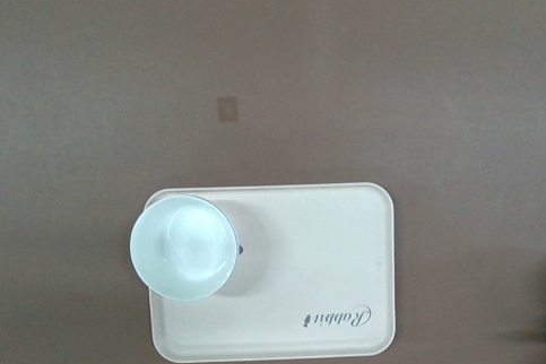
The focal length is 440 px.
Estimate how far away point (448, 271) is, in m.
0.563
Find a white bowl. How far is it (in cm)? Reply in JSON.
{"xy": [183, 240], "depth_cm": 53.0}
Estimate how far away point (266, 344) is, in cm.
56.4
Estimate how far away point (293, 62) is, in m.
0.528
